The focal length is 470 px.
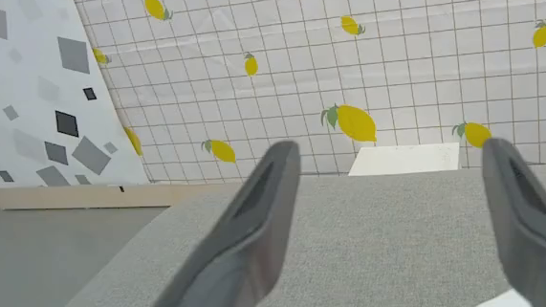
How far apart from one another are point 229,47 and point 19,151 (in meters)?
0.717

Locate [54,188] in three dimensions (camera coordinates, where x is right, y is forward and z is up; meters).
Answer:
(-0.582, 1.409, -0.091)

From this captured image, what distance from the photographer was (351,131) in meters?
0.993

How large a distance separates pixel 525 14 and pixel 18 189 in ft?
4.561

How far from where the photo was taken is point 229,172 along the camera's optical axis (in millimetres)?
1165

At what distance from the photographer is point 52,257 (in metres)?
1.234

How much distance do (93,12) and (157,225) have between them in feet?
2.335

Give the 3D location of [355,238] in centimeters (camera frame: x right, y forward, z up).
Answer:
(6.7, 38.0, -6.9)

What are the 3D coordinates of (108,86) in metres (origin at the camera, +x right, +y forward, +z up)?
(-0.371, 1.162, 0.159)

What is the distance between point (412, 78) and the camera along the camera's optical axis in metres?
0.886

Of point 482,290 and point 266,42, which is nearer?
point 482,290

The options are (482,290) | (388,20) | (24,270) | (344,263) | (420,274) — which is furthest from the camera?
(24,270)

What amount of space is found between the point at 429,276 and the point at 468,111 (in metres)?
0.651

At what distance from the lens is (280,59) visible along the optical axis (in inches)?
38.23

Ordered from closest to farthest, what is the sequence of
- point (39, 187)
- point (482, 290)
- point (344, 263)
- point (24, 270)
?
point (482, 290)
point (344, 263)
point (24, 270)
point (39, 187)

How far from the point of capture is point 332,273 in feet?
1.146

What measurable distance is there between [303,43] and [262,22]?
9.2 centimetres

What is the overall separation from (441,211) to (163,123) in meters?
0.883

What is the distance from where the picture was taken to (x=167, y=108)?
1.133 meters

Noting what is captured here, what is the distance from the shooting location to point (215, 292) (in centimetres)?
7.5

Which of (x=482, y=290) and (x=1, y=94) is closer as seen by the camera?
(x=482, y=290)

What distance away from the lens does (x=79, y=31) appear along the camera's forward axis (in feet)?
3.633
